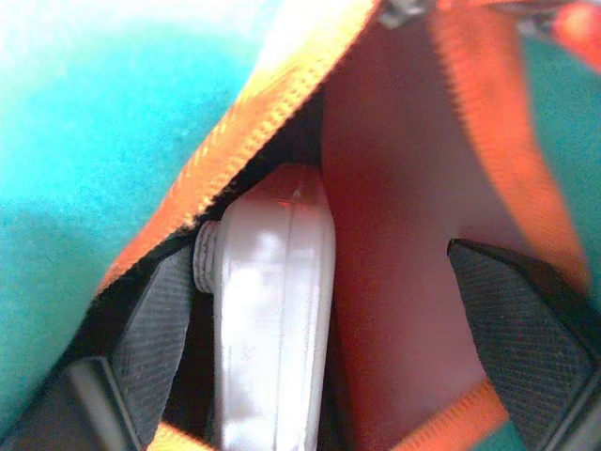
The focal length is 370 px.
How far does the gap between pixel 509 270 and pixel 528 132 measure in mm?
29

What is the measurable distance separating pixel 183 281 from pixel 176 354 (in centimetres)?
1.6

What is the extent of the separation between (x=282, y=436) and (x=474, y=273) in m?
0.058

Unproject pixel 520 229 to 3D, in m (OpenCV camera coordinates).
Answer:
(0.049, 0.001, 0.083)

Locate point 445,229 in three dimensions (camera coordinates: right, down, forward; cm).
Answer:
(4.0, 0.1, 10.2)

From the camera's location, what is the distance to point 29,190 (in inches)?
2.11

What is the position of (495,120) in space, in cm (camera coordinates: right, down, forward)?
(4.2, -2.3, 7.9)

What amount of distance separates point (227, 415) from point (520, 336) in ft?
0.207

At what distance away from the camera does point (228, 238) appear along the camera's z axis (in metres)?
0.074

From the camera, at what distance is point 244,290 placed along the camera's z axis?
0.244 ft

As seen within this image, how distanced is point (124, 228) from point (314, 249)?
0.036 m

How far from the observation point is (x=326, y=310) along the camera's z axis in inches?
3.13

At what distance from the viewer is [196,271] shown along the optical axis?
0.086 meters

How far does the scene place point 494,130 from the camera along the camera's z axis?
80mm

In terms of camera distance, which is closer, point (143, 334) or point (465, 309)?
point (143, 334)

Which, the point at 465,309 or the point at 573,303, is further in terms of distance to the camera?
the point at 465,309

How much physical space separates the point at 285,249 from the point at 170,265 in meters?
0.024

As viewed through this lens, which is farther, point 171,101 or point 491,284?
point 491,284

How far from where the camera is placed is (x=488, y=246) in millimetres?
88

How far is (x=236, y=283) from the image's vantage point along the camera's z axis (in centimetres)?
7.4

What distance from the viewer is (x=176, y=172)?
6.4cm
